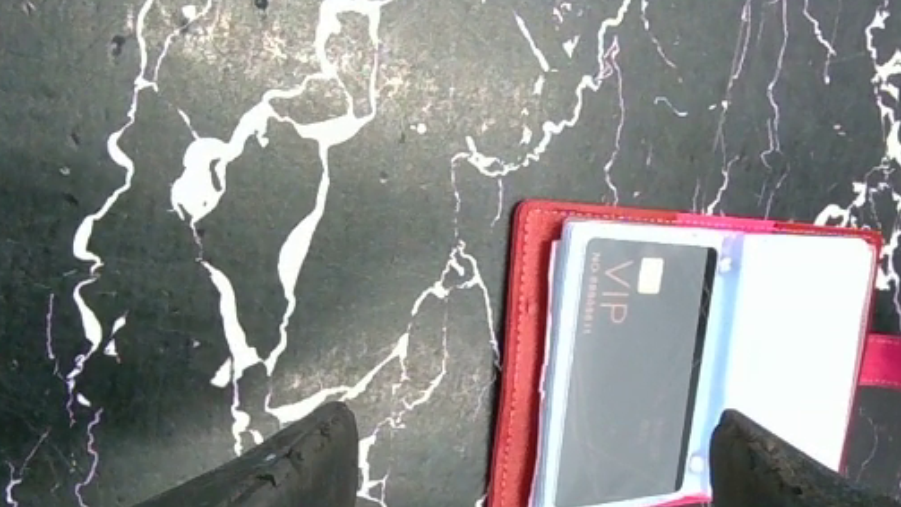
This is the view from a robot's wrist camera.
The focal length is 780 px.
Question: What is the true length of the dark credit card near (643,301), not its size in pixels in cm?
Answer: 8.5

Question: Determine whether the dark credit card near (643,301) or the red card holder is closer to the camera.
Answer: dark credit card

